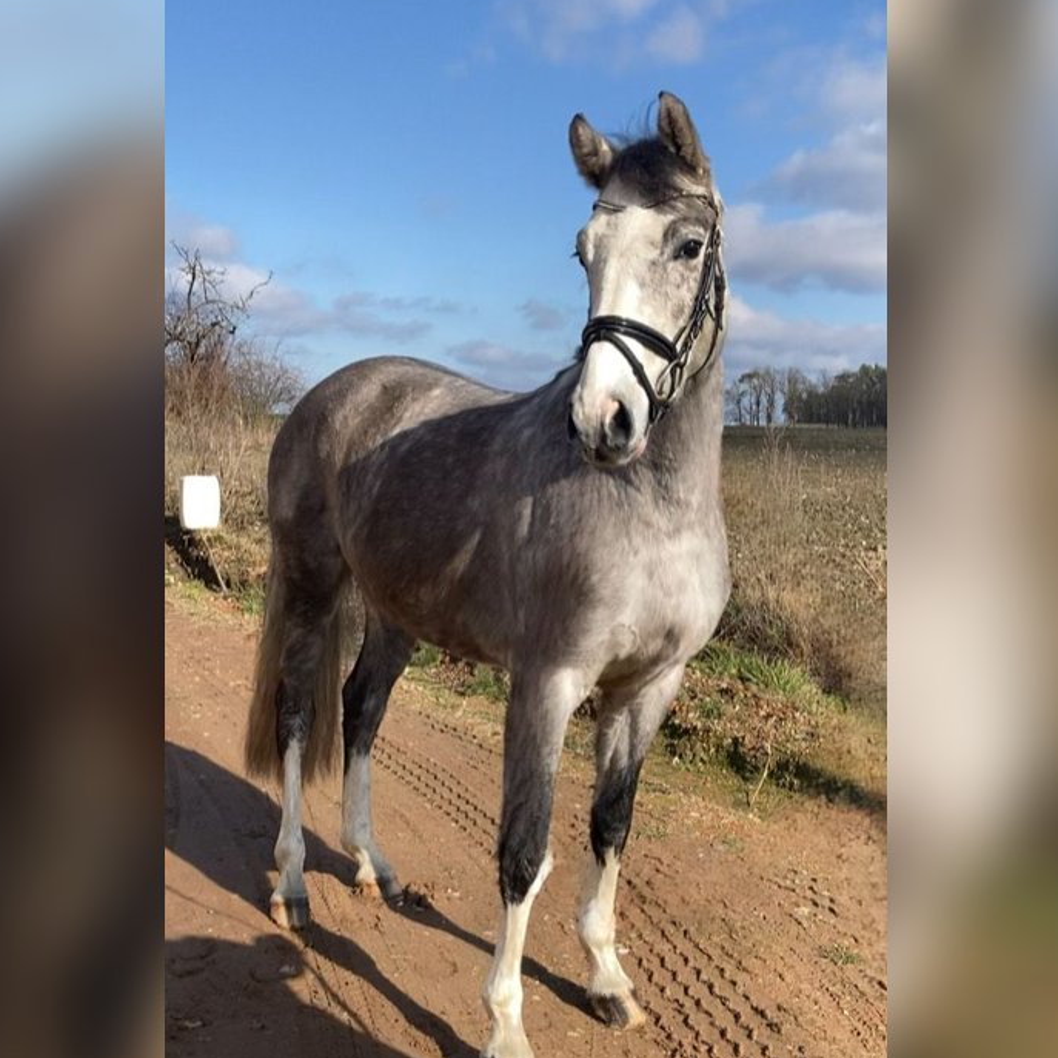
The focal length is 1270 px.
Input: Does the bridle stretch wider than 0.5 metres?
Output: no
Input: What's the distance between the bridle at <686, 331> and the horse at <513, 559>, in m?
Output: 0.70
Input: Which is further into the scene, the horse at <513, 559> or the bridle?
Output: horse
